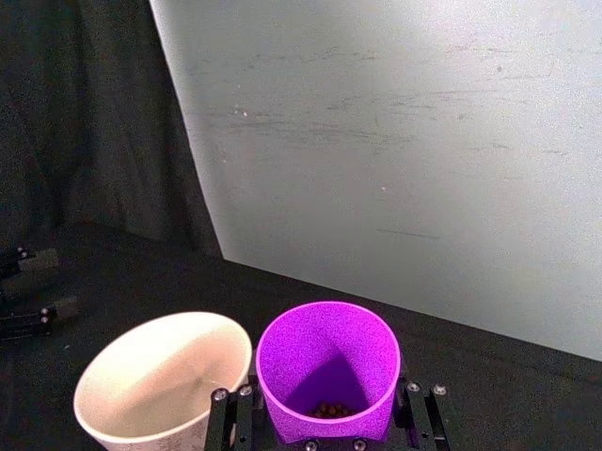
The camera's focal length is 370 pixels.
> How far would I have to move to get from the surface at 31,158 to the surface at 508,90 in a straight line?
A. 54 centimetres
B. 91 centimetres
B
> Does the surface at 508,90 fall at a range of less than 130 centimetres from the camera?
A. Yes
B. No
A
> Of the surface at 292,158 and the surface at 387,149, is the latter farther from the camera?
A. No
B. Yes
A
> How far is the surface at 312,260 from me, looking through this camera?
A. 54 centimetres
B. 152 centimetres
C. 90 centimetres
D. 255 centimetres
C
